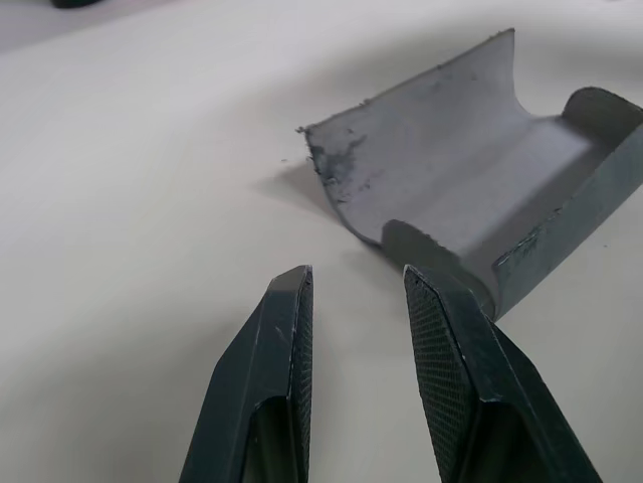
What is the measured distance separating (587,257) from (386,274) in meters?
0.088

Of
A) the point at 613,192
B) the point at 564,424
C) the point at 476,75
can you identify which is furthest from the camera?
the point at 476,75

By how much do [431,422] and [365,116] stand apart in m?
0.143

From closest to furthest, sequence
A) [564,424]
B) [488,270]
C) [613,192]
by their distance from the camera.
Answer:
[564,424]
[488,270]
[613,192]

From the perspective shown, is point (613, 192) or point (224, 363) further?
point (613, 192)

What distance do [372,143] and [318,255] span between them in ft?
0.209

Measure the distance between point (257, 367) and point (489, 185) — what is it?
16.4 cm

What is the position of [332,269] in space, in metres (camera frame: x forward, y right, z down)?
(0.164, 0.004, 0.011)

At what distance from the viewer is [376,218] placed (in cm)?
18.2

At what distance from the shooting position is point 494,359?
2.55 inches

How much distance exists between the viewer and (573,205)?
145 mm

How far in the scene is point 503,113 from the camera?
23.1 cm

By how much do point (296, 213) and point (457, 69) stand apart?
11.6 centimetres

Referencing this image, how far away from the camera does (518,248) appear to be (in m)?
0.127

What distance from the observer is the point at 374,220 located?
18.2 cm

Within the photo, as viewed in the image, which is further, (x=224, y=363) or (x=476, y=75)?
(x=476, y=75)

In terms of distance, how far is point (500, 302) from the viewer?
0.134 metres

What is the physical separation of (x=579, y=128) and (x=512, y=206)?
7.8 centimetres

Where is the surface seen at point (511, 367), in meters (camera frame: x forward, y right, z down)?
(0.064, 0.031, 0.020)

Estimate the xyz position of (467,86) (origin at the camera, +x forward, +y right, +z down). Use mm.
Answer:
(215, 80, -86)

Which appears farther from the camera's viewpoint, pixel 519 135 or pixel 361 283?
pixel 519 135

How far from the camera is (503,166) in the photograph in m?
0.201

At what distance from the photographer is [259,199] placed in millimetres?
193
